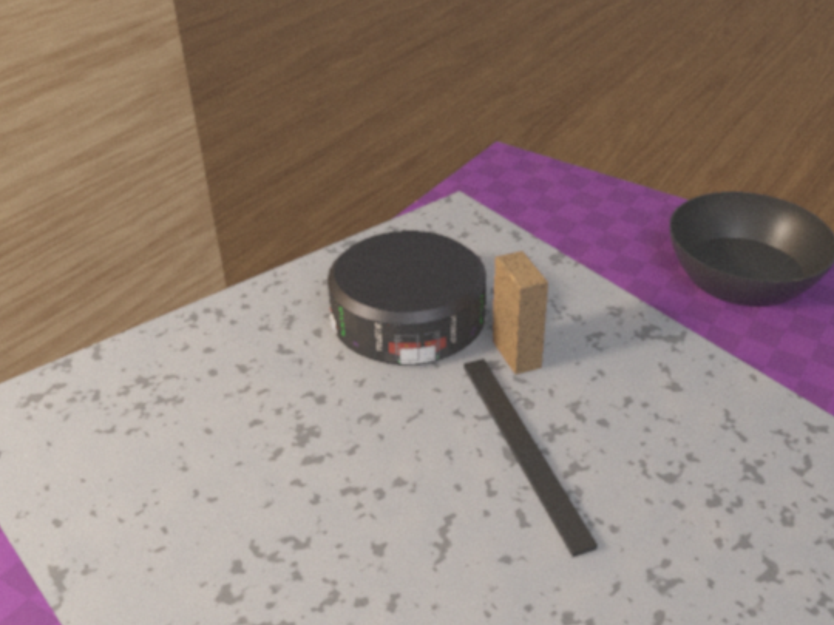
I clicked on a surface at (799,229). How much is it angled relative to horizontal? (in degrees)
65
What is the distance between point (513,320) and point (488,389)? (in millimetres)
37
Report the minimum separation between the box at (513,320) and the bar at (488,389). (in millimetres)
11
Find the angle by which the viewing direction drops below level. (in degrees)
37
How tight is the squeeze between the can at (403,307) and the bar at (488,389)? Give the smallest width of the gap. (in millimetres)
8
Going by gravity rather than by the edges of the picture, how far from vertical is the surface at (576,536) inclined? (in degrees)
90
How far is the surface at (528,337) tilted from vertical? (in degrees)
0
